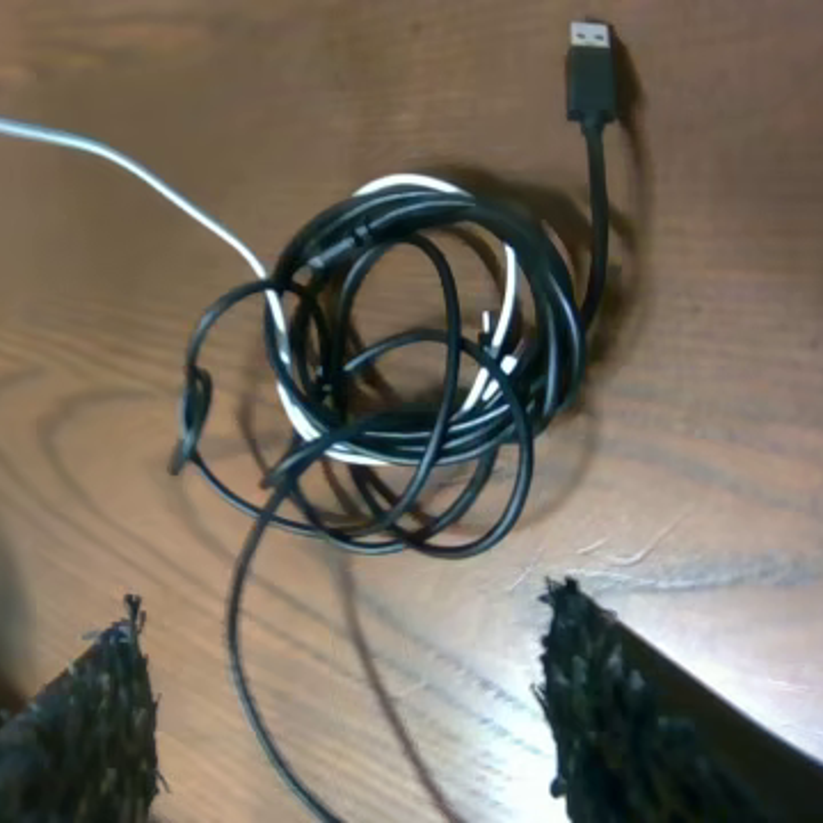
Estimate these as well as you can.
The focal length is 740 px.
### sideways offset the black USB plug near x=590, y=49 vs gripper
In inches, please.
right 3.3 inches

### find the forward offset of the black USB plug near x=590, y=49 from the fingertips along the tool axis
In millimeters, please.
about 192 millimeters

